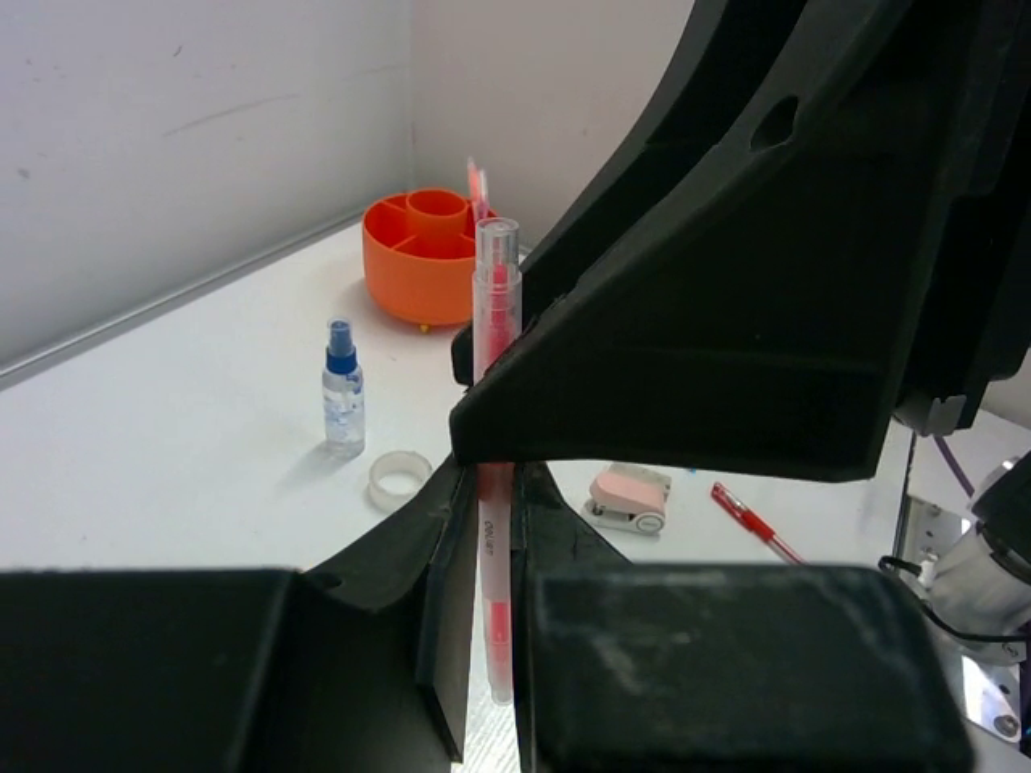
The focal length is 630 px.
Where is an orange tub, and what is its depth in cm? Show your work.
Location: (416, 234)
Opposite edges: (418, 190), (418, 324)
Size in pixels = 324 − 190 = 134 px
True size ≈ 13.9 cm
Depth = focal length × true size / size in pixels = 630 × 13.9 / 134 = 65.4 cm
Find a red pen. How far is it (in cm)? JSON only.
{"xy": [743, 514], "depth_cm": 53.1}
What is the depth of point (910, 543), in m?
0.531
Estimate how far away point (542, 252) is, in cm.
14.3
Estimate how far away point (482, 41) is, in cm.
79.0
